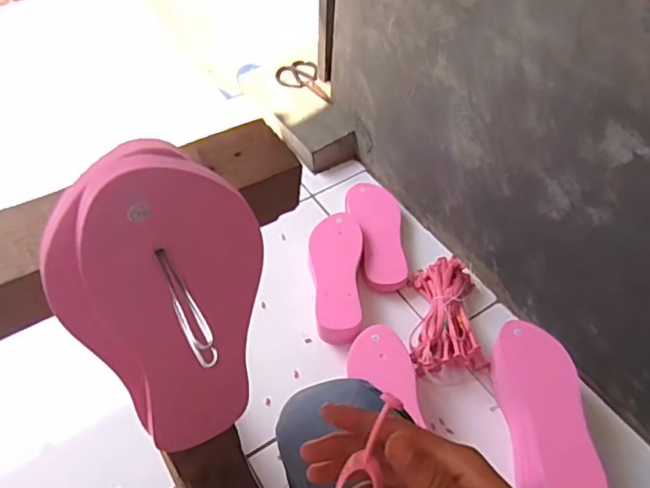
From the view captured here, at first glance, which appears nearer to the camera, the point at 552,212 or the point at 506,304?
the point at 552,212

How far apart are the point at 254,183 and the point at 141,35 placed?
1.73m

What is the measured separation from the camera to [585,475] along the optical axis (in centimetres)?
63.5

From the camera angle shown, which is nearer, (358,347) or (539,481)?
(539,481)

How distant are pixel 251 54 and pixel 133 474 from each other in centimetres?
120.4

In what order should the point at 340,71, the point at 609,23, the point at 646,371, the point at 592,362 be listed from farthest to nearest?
the point at 340,71, the point at 592,362, the point at 646,371, the point at 609,23

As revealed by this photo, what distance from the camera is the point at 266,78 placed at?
1234 mm

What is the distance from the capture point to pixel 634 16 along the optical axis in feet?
1.81

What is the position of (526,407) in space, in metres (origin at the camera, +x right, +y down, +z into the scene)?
(0.266, 0.217, 0.707)

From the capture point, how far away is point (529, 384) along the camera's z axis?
0.71m

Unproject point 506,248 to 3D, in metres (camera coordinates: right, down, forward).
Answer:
(0.291, 0.008, 0.856)

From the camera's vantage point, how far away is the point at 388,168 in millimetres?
1054

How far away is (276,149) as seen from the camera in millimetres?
316

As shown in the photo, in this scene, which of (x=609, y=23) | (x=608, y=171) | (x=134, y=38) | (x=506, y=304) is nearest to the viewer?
(x=609, y=23)

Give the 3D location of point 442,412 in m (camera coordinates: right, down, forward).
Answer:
(0.175, 0.252, 0.793)

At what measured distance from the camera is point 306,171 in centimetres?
110.1

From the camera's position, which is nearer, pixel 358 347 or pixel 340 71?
pixel 358 347

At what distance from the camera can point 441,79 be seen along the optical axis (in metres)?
0.82

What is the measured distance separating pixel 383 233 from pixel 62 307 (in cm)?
73.6

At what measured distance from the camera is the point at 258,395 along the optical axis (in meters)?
0.80

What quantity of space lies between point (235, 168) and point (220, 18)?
58.81 inches

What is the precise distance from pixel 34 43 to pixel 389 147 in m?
1.61

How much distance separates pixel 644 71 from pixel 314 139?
65.5 cm
